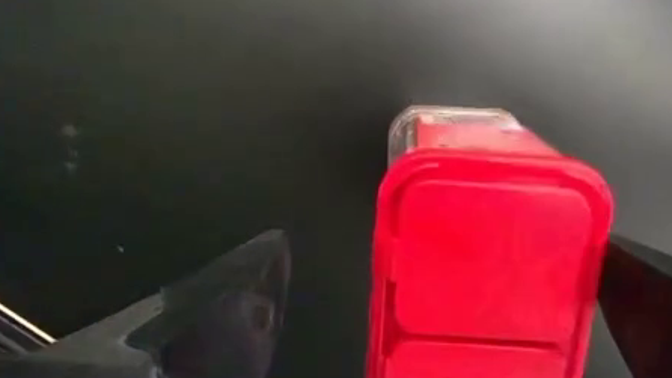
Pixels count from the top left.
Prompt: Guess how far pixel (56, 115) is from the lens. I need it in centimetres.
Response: 19.3 centimetres

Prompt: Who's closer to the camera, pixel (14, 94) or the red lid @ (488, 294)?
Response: the red lid @ (488, 294)

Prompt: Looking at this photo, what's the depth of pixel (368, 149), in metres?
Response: 0.179 metres

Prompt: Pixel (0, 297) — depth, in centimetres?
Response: 22.0 centimetres

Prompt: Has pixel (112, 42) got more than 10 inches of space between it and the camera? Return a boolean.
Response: false

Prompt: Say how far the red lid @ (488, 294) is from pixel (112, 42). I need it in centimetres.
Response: 15.8 centimetres

